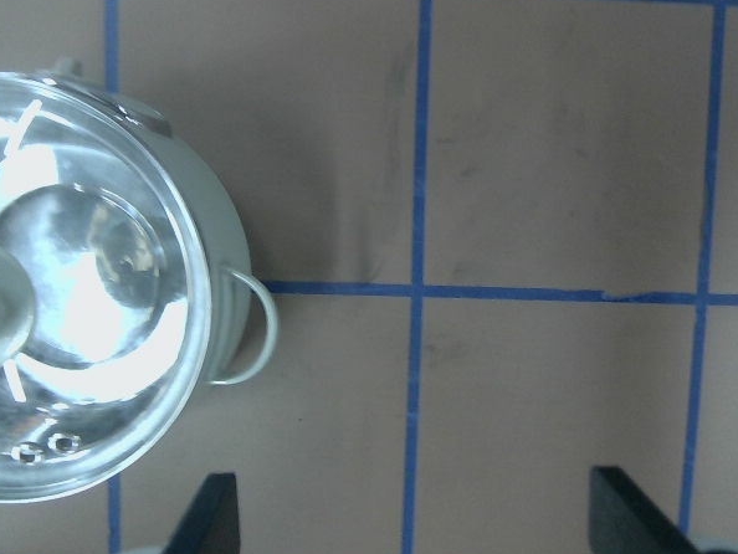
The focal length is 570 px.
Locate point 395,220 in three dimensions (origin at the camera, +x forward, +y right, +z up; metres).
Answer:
(0.459, 0.021, 0.045)

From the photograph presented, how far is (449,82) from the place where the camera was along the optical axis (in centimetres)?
44.7

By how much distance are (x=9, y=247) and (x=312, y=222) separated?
0.212 m

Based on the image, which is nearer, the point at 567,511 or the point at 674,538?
the point at 674,538

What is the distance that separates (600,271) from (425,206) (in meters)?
0.154

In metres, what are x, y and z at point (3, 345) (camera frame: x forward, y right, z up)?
(0.332, -0.212, -0.040)

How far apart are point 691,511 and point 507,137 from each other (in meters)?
0.360

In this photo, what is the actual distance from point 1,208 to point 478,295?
1.157 feet

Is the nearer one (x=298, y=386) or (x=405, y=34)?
(x=405, y=34)

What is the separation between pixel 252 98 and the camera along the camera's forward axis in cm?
44.4

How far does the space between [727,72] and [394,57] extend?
0.877 feet

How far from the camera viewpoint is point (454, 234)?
0.462m

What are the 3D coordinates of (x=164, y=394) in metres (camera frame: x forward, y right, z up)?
(0.365, -0.129, -0.074)

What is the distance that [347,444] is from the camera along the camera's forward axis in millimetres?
480

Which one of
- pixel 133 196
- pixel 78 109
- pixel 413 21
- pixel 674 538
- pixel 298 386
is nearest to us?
pixel 674 538

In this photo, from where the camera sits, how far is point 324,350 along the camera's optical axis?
470 millimetres

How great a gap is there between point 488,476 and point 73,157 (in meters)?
0.400

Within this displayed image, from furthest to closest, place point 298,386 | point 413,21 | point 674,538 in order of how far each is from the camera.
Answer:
point 298,386, point 413,21, point 674,538

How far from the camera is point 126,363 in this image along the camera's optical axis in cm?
38.9

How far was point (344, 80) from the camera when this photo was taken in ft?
1.458

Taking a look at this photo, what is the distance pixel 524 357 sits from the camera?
476mm

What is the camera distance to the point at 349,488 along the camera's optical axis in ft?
1.591

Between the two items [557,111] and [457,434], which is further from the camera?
[457,434]
